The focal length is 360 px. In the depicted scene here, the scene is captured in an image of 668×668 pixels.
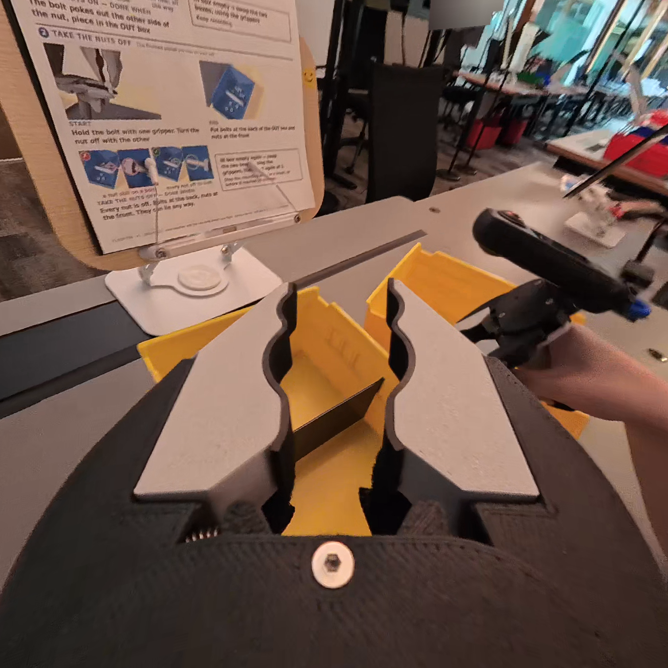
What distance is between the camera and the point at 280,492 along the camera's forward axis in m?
0.35

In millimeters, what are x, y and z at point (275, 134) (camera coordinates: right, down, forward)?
(-73, -257, 443)

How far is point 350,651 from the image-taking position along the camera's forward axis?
4.5 cm

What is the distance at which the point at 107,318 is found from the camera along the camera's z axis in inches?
19.02

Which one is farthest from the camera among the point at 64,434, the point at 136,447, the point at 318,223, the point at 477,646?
the point at 318,223

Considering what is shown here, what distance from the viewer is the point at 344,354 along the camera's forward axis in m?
0.44

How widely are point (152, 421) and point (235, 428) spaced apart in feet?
0.06

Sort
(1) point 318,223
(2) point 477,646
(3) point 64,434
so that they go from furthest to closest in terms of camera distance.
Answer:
(1) point 318,223 → (3) point 64,434 → (2) point 477,646

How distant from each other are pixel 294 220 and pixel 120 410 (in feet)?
1.02

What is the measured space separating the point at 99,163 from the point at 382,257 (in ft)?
1.70

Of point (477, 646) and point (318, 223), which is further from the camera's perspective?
point (318, 223)

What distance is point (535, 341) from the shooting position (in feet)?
0.87

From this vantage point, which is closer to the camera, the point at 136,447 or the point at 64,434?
the point at 136,447

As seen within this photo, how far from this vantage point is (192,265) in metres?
0.58

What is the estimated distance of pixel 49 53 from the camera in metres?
0.28

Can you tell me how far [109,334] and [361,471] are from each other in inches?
14.10

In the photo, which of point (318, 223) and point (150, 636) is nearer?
point (150, 636)

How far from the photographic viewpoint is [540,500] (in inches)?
2.46

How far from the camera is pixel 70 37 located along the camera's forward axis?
285 mm

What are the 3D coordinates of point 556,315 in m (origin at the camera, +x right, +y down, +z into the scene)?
(0.168, -0.015, 0.262)

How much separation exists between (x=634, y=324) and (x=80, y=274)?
1.91m

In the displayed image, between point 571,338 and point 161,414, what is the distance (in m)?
0.31

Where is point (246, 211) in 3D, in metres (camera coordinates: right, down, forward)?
(-0.109, -0.157, 0.445)
